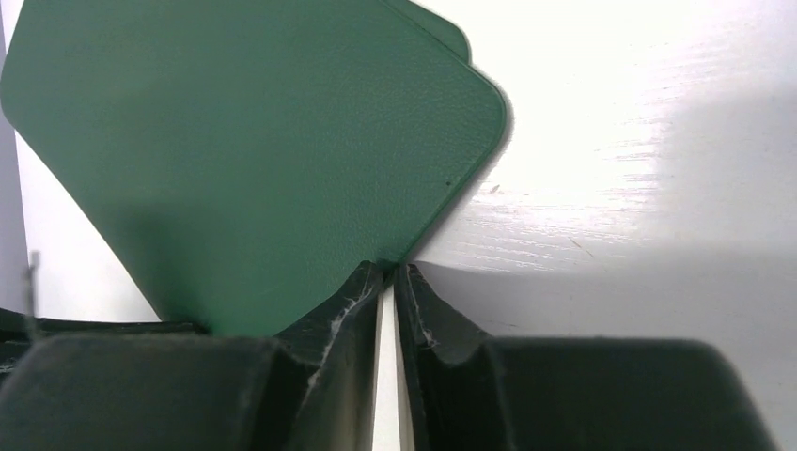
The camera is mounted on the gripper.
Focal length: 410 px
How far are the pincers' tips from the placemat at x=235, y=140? 10.8 cm
